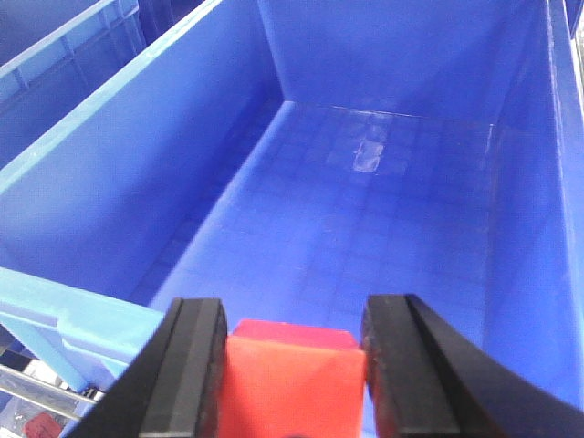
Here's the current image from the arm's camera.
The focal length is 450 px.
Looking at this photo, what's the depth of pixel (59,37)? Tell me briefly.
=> The depth of pixel (59,37) is 18.1 in.
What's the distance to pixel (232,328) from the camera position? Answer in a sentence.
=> From where the picture was taken, pixel (232,328) is about 15.5 in away.
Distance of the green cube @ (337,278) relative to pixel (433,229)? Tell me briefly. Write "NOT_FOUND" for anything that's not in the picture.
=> NOT_FOUND
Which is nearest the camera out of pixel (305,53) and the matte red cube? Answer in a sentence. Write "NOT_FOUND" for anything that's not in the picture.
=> Comparing pixel (305,53) with the matte red cube, the nearer to the camera is the matte red cube.
